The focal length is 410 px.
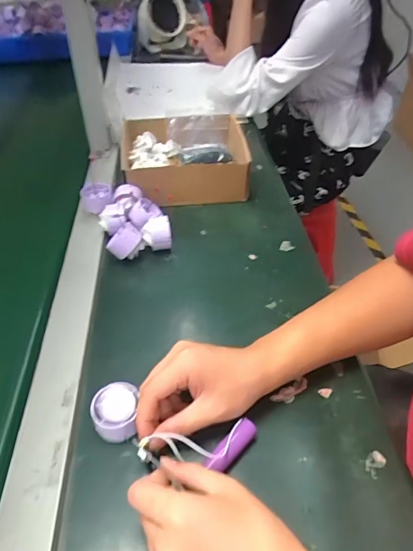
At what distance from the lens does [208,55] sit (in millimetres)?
1200

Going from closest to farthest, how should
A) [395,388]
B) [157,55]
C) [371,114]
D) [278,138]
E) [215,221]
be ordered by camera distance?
1. [395,388]
2. [215,221]
3. [371,114]
4. [278,138]
5. [157,55]

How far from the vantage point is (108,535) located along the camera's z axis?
1.076 feet

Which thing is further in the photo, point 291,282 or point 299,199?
point 299,199

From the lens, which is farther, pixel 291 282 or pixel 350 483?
pixel 291 282

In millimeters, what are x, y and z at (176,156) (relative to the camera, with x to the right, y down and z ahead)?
(-56, -220, 766)

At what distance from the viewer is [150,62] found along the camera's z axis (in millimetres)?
1211

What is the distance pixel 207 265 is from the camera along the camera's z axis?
0.577 meters

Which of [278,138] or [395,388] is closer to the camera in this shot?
[395,388]

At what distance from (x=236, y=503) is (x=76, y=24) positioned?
26.64 inches

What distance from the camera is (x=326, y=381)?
1.434ft

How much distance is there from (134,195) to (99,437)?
1.204 feet

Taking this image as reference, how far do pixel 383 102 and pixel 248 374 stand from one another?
2.812ft

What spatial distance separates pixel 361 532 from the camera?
0.330 m

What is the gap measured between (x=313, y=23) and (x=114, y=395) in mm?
818

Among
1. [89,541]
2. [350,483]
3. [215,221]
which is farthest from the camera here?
[215,221]

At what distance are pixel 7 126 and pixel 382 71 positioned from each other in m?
1.034

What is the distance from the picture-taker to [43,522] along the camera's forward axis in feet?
1.066

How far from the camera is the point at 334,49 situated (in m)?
0.882

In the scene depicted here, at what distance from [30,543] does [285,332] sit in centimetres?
28.4

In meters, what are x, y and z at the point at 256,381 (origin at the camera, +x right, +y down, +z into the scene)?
(0.045, 0.097, 0.377)

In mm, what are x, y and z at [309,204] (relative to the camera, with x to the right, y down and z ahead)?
(284, -197, 1160)

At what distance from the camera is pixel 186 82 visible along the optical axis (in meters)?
1.046
